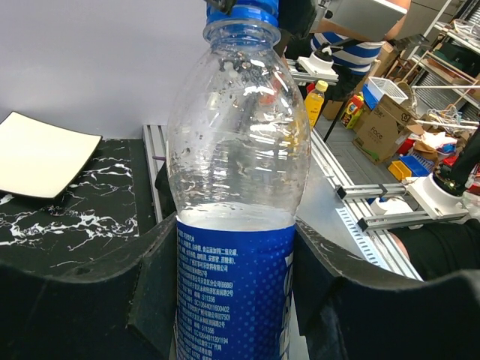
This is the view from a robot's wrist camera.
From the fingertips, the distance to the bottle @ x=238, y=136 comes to 6.0cm.
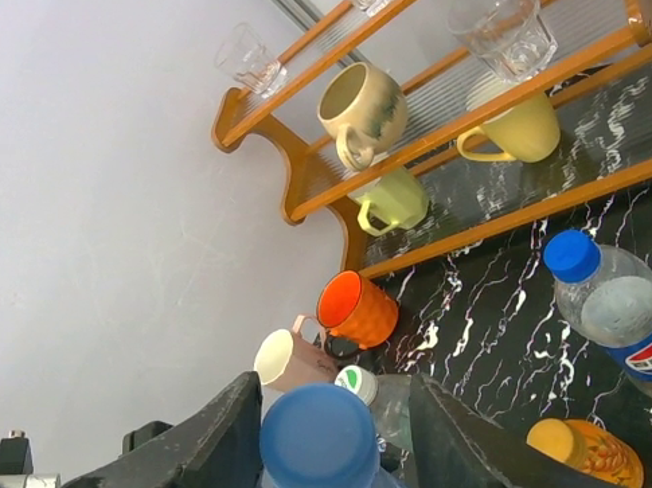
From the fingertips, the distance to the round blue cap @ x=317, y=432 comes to 1.4cm.
